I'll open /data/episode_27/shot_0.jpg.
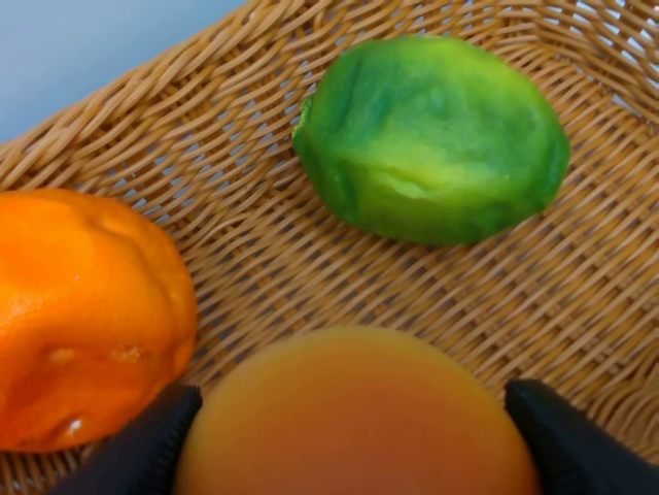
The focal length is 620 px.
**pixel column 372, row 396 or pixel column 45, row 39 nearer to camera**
pixel column 372, row 396

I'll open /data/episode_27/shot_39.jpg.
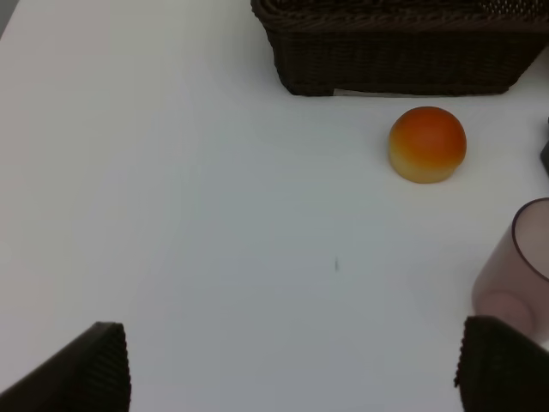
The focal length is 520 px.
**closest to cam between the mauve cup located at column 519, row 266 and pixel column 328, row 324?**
mauve cup located at column 519, row 266

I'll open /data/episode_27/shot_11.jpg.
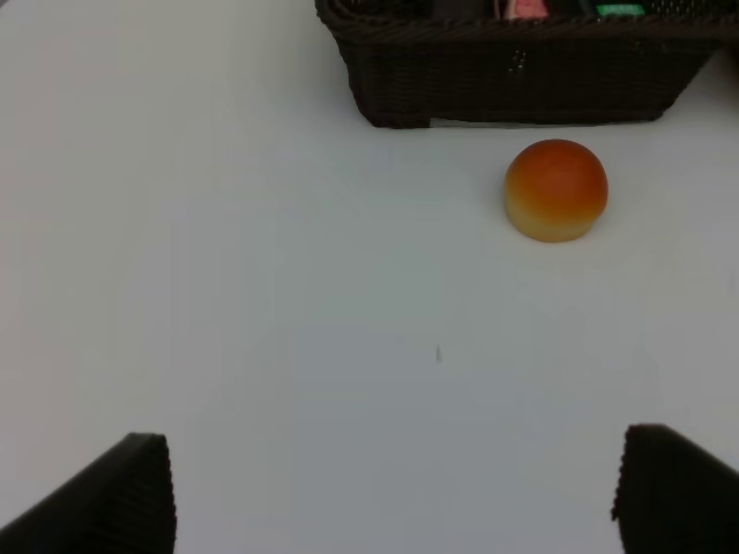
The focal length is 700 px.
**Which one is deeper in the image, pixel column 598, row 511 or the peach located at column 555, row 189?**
peach located at column 555, row 189

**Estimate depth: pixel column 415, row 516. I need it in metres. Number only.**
0.36

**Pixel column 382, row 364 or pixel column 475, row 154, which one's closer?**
pixel column 382, row 364

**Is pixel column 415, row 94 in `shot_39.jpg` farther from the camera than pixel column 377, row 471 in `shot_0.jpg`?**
Yes.

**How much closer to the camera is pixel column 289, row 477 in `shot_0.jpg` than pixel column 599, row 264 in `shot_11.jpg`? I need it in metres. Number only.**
0.38

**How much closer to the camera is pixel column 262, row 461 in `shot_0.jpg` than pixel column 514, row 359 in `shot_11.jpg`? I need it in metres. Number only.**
0.33

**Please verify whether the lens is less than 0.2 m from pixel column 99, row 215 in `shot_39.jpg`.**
No.

